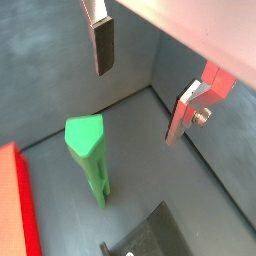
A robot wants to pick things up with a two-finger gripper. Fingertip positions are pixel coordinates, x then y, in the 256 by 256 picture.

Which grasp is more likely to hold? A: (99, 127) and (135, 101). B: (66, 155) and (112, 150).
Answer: B

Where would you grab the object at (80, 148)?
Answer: [[63, 167], [116, 142]]

